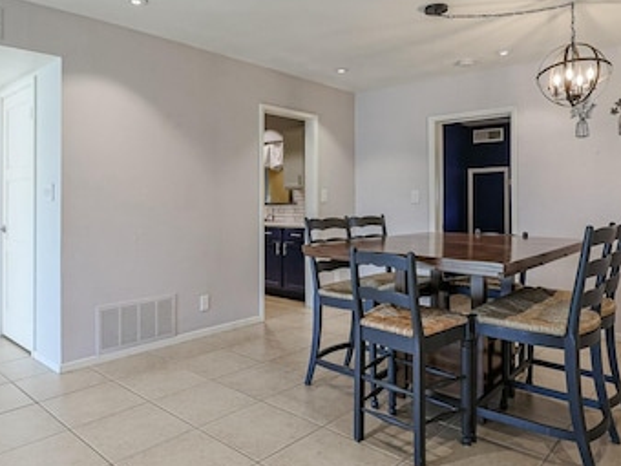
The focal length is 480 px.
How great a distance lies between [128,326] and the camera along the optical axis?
3652mm

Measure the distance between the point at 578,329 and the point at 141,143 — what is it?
306 centimetres

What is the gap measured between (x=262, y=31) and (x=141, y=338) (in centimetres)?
255

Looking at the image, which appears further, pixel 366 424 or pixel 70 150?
pixel 70 150

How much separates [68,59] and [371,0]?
2107mm

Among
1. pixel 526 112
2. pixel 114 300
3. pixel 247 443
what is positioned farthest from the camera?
pixel 526 112

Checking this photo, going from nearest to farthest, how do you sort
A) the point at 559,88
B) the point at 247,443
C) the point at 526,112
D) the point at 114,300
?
the point at 247,443 < the point at 559,88 < the point at 114,300 < the point at 526,112

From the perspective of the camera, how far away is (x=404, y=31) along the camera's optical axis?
12.0 feet

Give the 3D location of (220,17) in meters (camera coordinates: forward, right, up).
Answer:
(3.30, -0.65, 1.54)

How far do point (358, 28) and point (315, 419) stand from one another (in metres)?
2.71

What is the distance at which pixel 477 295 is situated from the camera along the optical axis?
9.20ft

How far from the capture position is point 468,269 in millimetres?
2309

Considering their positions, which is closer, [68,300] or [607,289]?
[607,289]

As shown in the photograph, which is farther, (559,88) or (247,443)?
(559,88)

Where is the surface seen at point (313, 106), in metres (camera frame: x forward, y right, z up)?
(5.17, 0.01, 1.38)

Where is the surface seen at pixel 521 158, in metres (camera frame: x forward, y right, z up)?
(4.66, 1.97, 0.72)

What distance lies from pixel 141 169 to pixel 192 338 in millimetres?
1486

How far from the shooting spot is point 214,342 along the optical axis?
405cm

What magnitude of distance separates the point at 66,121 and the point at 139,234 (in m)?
0.99

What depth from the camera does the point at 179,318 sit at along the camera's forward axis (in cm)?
401

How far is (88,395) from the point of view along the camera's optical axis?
2952 millimetres

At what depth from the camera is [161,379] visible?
10.6ft

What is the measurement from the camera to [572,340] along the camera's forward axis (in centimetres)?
223
